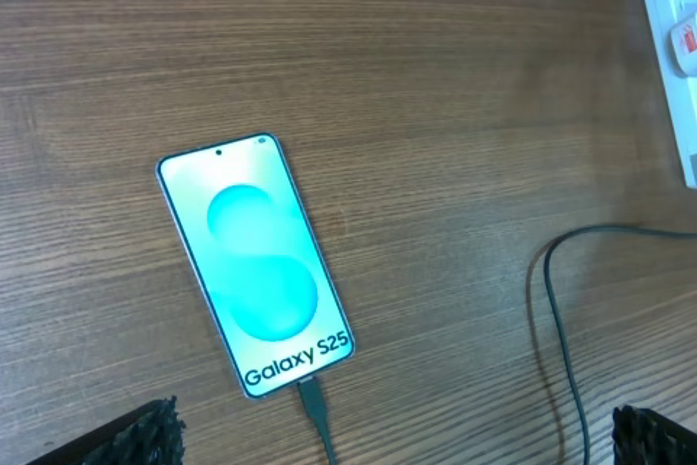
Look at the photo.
- remaining end effector advance to the phone at x=228, y=183 (mm): 191
- hand lateral shift for the phone at x=228, y=183 (mm): left by 103
